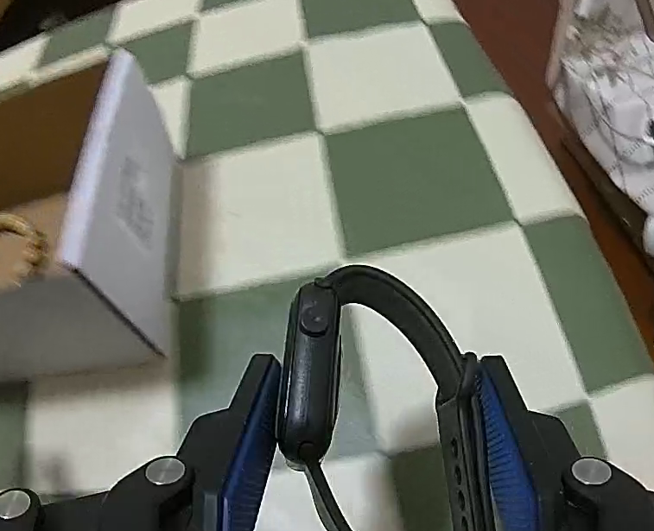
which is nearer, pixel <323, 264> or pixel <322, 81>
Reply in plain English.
The closer one is pixel <323, 264>.
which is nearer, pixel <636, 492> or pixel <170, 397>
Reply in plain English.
The closer one is pixel <636, 492>.
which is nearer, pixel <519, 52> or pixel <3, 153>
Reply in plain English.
The closer one is pixel <3, 153>.
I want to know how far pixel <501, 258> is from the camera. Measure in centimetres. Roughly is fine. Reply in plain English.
I'd estimate 20 centimetres.
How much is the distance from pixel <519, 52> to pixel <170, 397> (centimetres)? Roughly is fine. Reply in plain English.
96 centimetres or so.
